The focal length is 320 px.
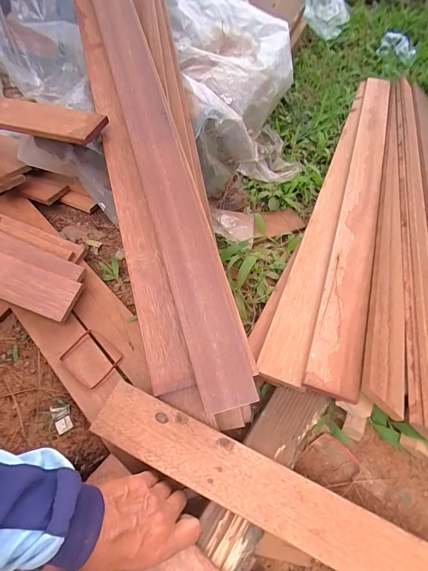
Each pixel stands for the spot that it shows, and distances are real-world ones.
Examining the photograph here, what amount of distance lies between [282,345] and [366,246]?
0.751 feet

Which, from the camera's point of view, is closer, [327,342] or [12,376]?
[327,342]

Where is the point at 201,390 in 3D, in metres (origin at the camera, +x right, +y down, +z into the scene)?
(-0.014, 0.122, 0.374)

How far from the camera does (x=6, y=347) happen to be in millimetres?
492

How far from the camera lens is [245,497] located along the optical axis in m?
0.35

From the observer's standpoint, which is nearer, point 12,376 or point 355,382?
point 355,382

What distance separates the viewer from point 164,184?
0.46 metres

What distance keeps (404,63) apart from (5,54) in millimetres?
1195

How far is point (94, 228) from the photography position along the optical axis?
631 mm

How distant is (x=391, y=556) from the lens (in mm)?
338

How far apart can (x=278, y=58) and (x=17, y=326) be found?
710 millimetres

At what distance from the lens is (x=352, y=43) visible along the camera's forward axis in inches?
41.80

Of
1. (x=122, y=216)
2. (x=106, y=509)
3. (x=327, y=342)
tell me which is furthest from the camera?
(x=122, y=216)

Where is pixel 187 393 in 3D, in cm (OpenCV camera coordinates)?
(-3.4, 13.7, 41.0)

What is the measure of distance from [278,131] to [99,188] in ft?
1.49

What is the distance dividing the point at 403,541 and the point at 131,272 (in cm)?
44.2

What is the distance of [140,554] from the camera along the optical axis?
292 millimetres

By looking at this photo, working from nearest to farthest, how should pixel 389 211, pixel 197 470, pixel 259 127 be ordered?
pixel 197 470 → pixel 389 211 → pixel 259 127

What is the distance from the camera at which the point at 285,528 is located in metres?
0.34

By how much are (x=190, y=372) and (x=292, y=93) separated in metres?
0.78

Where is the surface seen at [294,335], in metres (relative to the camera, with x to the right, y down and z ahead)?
(0.109, 0.067, 0.437)

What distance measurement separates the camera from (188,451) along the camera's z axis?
0.37 m

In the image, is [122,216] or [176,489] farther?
[122,216]
